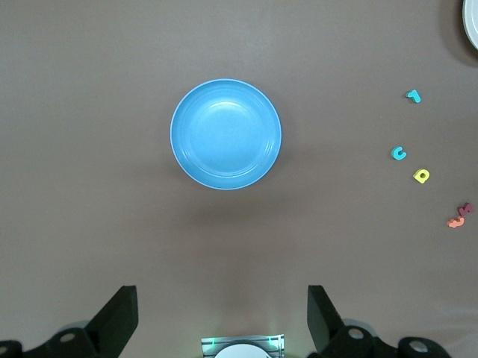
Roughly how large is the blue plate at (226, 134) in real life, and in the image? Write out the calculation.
True span ≈ 19.6 cm
Edges: (170, 134), (281, 134)
Span in the image = 281 - 170 = 111 px
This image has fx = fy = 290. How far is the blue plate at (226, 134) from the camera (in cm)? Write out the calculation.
Depth = focal length × true span / span in the image = 290 × 19.6 / 111 = 51.2 cm
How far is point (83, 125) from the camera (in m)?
0.528
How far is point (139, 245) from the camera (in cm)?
60.1
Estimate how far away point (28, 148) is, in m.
0.538
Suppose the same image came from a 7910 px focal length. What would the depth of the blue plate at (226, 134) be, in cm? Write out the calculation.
Depth = focal length × true span / span in the image = 7910 × 19.6 / 111 = 1396.7 cm
